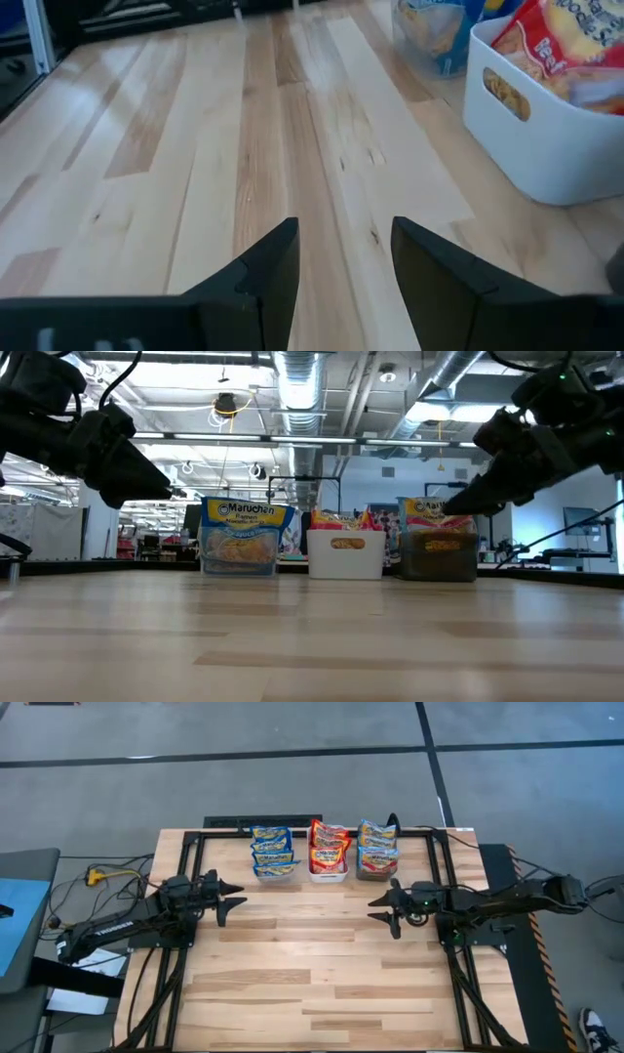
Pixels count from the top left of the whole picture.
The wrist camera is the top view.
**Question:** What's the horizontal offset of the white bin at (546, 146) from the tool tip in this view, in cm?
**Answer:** Something like 14 cm right.

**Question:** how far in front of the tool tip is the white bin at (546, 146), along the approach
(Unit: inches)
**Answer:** 4 in more.

